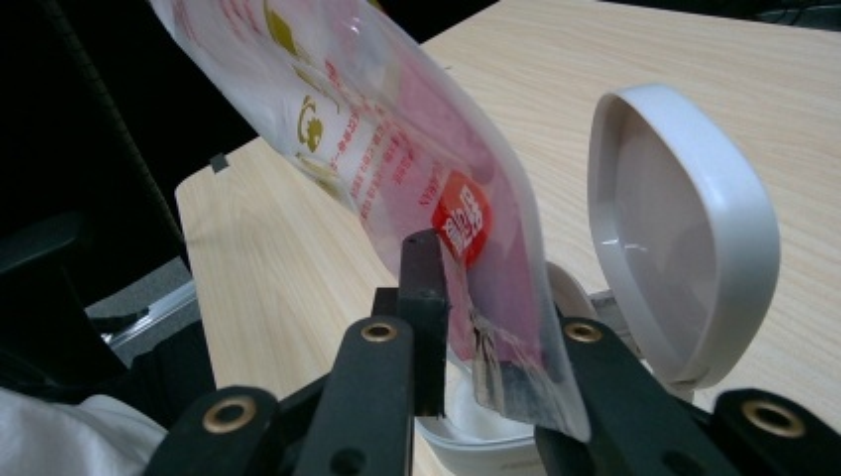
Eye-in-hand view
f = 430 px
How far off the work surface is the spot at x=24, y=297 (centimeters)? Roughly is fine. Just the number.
3
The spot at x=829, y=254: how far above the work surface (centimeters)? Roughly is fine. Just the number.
0
